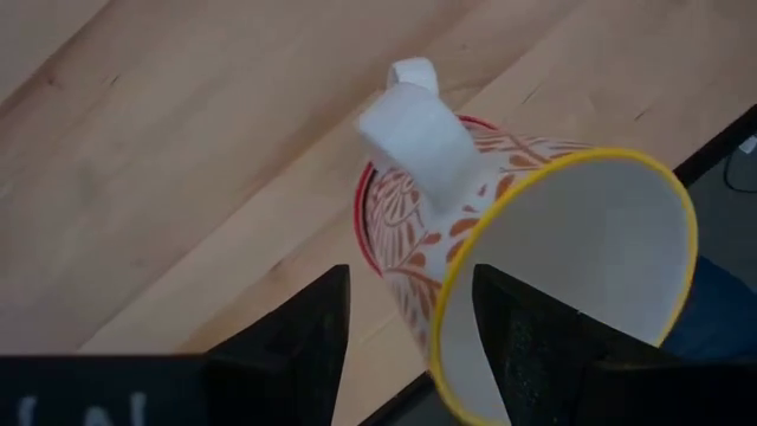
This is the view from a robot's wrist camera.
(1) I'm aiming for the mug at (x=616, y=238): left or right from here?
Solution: right
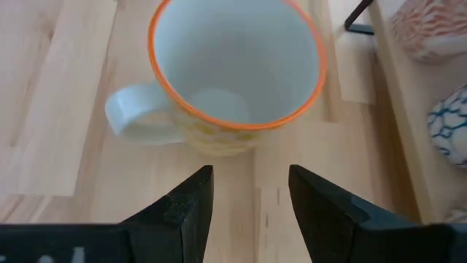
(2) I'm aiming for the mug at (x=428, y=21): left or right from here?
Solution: right
